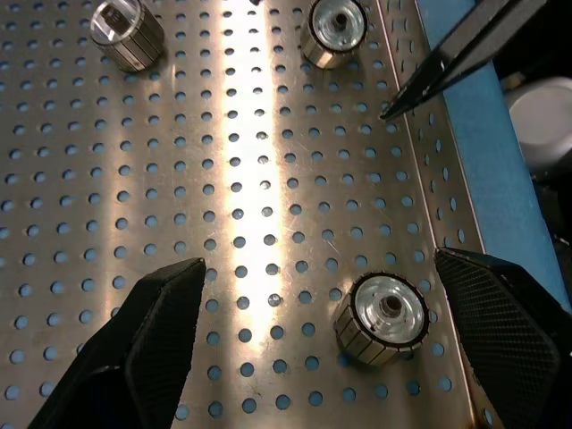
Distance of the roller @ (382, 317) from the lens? Around 5.8 in.
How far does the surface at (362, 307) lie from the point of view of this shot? The depth is 5.8 in.
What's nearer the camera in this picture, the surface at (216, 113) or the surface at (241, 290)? The surface at (241, 290) sits closer.
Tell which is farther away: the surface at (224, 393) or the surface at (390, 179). That would be the surface at (390, 179).
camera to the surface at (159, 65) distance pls 8.3 in or so.
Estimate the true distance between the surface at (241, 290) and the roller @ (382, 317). ~2.6 in
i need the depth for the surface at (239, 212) 7.3 in.
